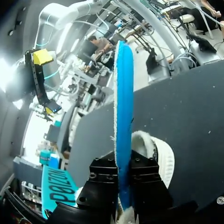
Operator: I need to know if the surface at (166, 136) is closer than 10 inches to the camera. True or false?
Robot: True
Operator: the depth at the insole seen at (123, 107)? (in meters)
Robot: 0.069 meters
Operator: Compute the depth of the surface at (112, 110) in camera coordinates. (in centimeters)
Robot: 31.8 centimeters
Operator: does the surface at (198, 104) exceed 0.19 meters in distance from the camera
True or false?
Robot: False
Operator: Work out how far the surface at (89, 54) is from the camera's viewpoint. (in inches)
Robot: 77.3 inches
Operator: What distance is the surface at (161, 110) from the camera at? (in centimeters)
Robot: 16.7 centimeters
